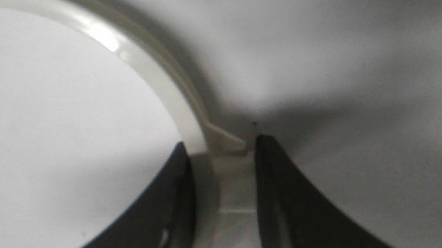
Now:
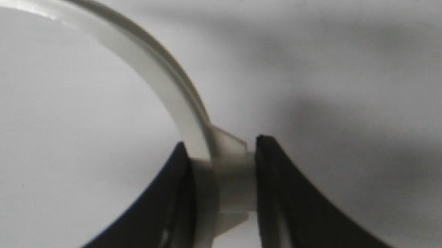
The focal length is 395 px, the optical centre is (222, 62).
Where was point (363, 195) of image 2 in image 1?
out of view
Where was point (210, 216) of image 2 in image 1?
on the gripper
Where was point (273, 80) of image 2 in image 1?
out of view
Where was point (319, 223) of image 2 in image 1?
on the gripper
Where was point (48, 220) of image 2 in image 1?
out of view
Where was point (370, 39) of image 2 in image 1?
out of view
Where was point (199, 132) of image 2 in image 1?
moved
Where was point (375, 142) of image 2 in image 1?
out of view
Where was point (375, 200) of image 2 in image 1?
out of view
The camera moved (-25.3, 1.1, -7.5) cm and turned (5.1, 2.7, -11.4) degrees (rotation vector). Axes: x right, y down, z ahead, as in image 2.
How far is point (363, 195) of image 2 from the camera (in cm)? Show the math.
In image 1: out of view, so can't triangulate
Depth ≈ 20.7 cm
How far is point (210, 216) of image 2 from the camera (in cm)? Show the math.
In image 1: it moves with the camera, so can't triangulate
Depth ≈ 10.5 cm
